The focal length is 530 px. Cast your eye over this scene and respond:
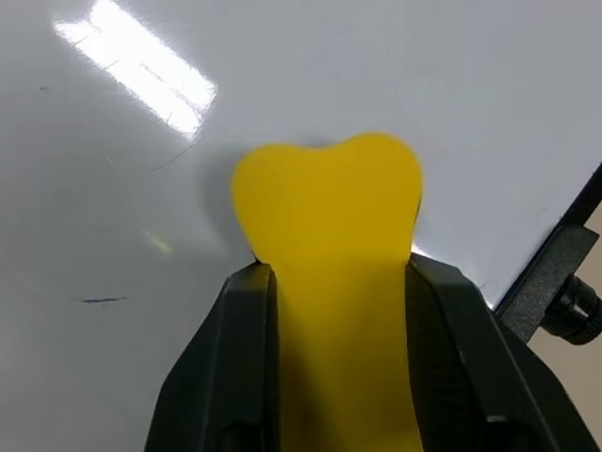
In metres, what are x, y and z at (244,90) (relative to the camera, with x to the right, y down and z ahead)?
(-0.012, -0.029, 0.112)

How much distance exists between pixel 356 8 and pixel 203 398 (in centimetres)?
8.9

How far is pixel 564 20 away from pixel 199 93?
0.083 metres

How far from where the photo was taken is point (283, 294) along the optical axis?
0.310 ft

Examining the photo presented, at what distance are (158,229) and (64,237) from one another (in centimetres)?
1.8

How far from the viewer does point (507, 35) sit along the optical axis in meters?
0.117

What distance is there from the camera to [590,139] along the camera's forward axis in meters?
0.116

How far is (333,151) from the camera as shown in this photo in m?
0.097

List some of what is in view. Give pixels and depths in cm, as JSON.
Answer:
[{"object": "eraser", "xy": [334, 241], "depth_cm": 9.6}]

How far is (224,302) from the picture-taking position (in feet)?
0.262

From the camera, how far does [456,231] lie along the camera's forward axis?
0.368ft

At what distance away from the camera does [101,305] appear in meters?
0.101

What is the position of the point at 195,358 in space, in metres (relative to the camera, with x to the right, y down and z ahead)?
(-0.014, 0.018, 0.071)

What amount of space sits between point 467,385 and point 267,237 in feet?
0.144

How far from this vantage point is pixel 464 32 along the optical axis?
0.383 feet
